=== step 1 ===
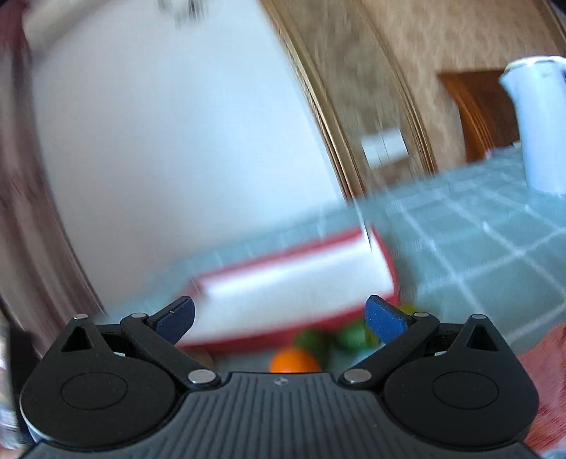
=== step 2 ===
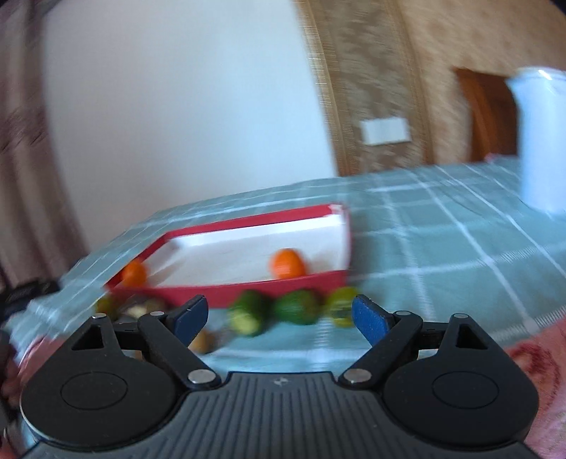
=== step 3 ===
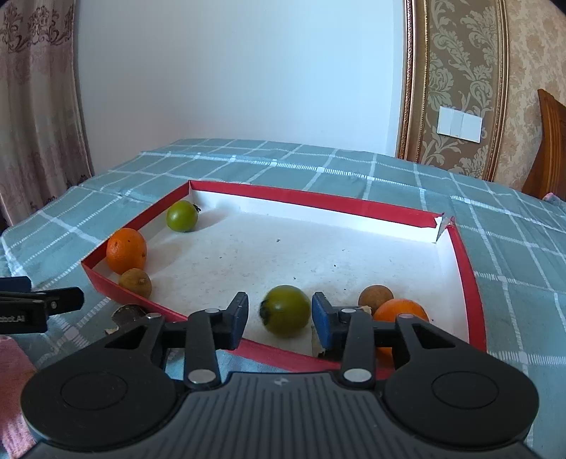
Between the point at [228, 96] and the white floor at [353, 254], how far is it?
About 0.740 metres
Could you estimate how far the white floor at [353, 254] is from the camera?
About 0.248 metres
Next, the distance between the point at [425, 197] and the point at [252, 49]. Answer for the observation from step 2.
About 0.820 metres
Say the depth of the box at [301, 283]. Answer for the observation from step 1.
About 0.364 metres
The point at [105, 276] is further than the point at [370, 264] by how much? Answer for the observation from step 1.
About 0.681 metres
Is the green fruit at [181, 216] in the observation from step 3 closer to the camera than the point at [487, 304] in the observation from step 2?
No
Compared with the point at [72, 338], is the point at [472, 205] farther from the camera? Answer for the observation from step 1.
Yes
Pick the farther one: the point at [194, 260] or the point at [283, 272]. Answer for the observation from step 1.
The point at [194, 260]
